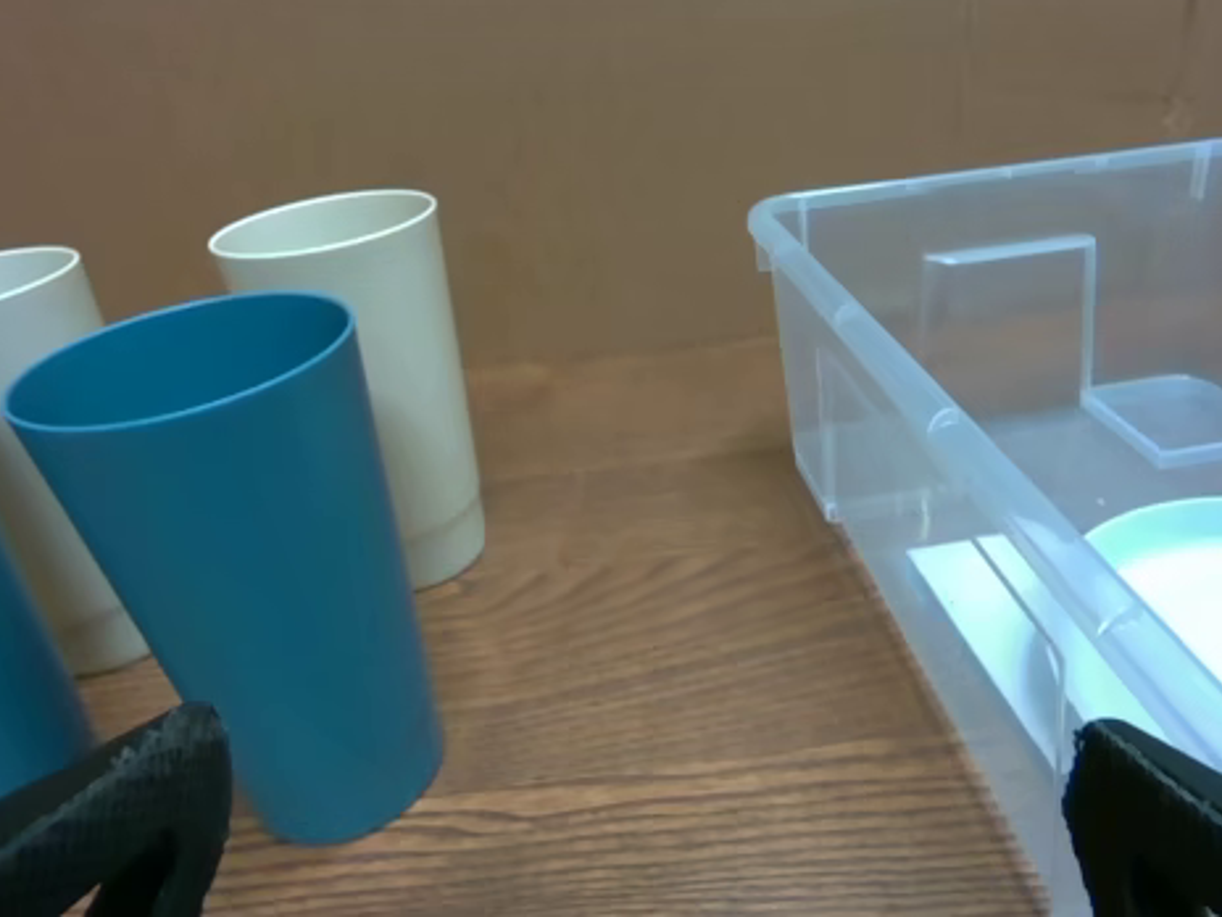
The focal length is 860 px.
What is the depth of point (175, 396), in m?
0.272
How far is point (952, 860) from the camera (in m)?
0.257
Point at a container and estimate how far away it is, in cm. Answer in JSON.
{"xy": [1141, 349], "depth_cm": 46.8}
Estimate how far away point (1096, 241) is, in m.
0.434
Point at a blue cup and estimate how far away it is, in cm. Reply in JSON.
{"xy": [188, 417], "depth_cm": 19.9}
